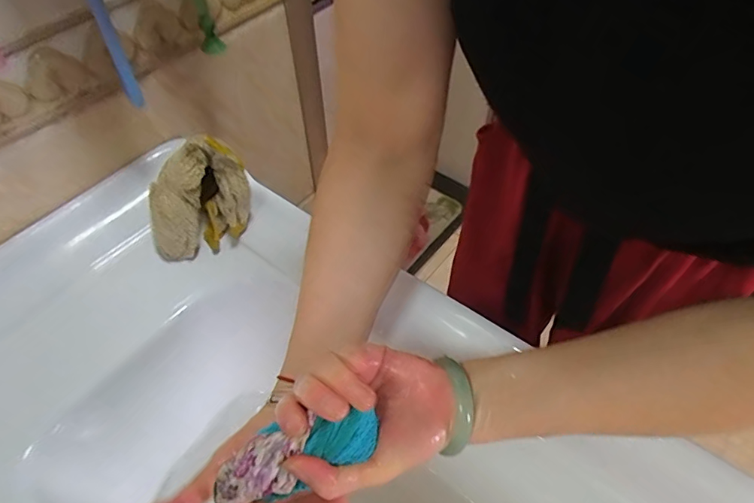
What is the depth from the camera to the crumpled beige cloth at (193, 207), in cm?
47.5
